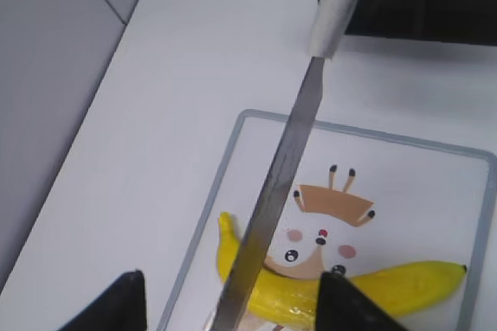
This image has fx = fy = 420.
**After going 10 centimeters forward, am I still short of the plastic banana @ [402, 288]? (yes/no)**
yes

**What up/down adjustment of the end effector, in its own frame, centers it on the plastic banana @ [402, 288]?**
down by 9.3 centimeters

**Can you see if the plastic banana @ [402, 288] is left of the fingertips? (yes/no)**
no

